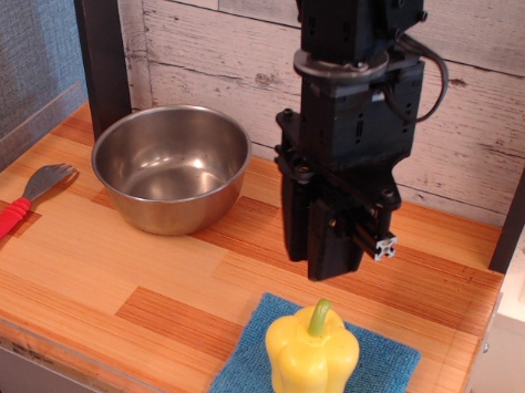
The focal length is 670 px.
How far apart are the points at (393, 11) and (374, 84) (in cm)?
3.1
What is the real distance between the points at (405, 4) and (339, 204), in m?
0.086
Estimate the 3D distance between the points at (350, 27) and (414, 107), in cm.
5.4
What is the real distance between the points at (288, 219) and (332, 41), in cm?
9.8
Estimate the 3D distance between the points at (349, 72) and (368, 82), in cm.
1.6
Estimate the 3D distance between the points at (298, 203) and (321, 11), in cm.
9.7
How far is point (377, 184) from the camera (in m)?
0.285
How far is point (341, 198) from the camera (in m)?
0.303
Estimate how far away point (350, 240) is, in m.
0.328
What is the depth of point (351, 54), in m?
0.271
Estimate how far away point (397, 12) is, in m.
0.267
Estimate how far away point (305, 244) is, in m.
0.353
